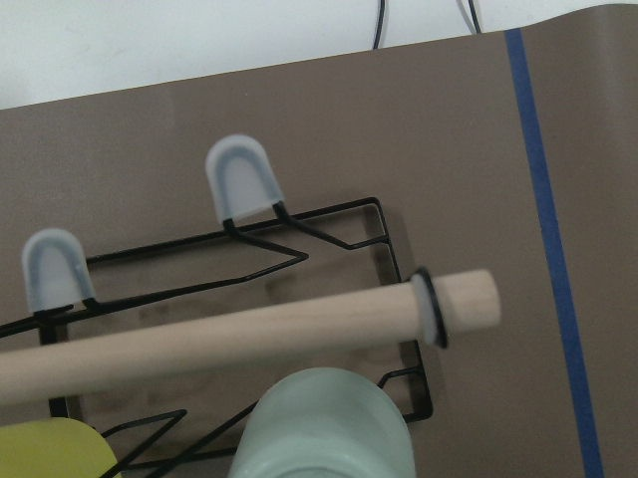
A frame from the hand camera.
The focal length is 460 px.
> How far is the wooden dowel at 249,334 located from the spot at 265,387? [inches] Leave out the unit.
7.4
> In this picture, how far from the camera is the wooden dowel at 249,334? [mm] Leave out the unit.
112
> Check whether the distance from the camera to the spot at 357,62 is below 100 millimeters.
no
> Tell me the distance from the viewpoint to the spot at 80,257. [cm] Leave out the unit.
14.3
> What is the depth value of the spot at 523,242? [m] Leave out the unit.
0.281
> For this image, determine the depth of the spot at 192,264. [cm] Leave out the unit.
30.4
